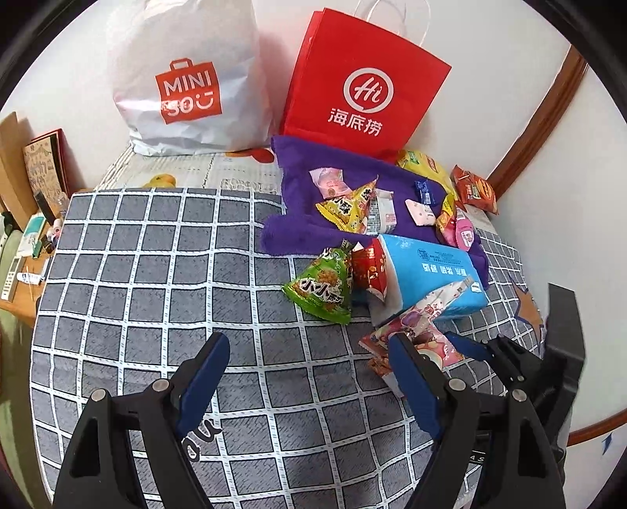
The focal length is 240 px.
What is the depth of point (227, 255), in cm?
23.5
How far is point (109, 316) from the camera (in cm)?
16.5
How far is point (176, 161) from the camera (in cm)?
30.4
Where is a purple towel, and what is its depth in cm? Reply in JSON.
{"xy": [299, 232], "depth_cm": 24.1}
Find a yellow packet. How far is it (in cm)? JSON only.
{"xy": [347, 211], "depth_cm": 29.1}
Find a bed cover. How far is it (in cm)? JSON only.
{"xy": [314, 430], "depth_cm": 16.7}
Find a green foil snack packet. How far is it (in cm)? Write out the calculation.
Position in the image: (321, 290)
Opposite edges: (311, 263), (350, 308)
Span in pixels = sqrt((350 - 311)**2 + (308 - 263)**2) = 60 px
Real span ~ 5.6 cm
Depth = focal length * real span / span in pixels = 240 * 5.6 / 60 = 22.4 cm
